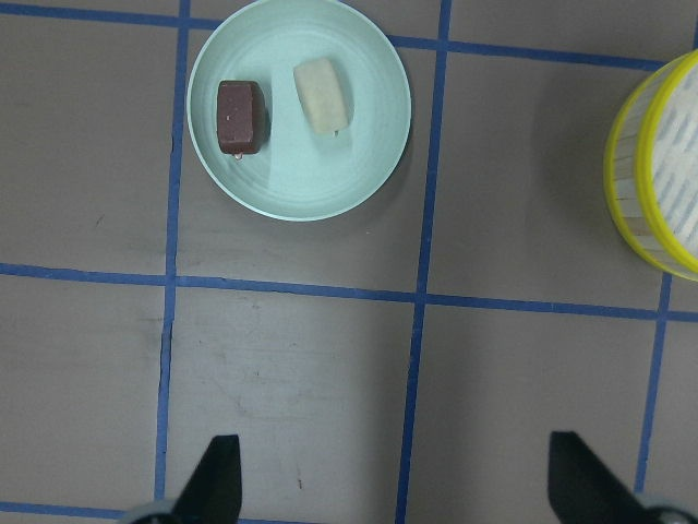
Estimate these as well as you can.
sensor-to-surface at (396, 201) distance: 48.5 centimetres.
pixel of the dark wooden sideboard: Can't see any dark wooden sideboard.
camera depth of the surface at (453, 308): 49.4 centimetres.
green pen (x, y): No green pen visible.
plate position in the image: (295, 185)
